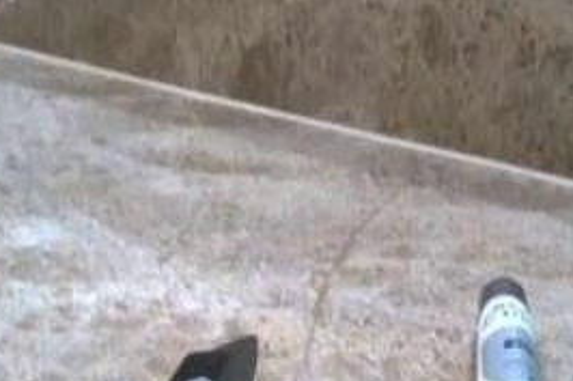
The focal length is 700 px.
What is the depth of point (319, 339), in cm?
28.8
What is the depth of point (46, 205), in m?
0.362
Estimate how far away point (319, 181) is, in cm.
40.9
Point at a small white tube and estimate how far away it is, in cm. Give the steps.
Pixel: (505, 351)
Opposite edges: (477, 357), (537, 357)
Size in pixels = 537 - 477 = 60 px
Real size ~ 2.2 cm
Depth = focal length * real size / size in pixels = 700 * 2.2 / 60 = 25.7 cm
